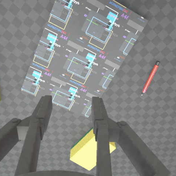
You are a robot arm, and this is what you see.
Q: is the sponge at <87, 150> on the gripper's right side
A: Yes.
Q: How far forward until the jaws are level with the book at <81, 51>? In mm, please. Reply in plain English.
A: Depth-wise, along the approach, the book at <81, 51> lies in front of the fingers by 191 mm.
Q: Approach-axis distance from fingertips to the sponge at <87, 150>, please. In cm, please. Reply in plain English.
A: In the pointing direction, the distance still to close between the jaws and the sponge at <87, 150> is 16.5 cm.
